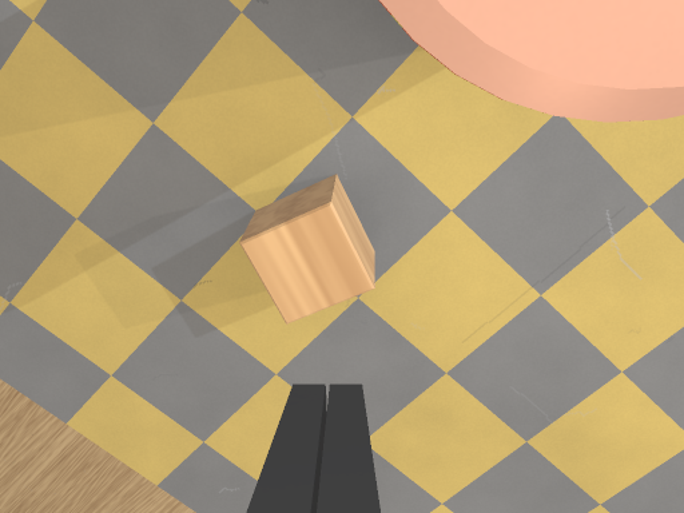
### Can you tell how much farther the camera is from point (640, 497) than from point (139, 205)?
0.038m

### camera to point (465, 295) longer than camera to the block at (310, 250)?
yes

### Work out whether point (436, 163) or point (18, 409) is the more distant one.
point (18, 409)

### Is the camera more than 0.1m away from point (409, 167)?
yes

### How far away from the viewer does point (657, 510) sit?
0.239m

